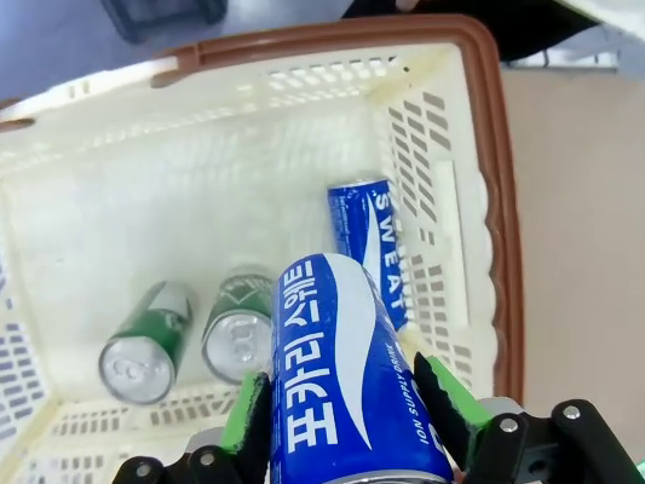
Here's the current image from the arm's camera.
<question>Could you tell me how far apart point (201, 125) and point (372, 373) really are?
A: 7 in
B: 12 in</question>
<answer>B</answer>
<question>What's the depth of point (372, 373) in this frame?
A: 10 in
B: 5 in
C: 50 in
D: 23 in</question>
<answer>B</answer>
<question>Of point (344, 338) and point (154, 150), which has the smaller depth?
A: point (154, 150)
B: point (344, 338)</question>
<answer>B</answer>
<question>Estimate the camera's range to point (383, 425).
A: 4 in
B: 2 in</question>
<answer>A</answer>
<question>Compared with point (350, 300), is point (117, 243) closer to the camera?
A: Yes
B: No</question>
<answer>B</answer>
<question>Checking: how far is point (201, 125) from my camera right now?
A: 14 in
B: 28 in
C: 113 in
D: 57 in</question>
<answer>A</answer>
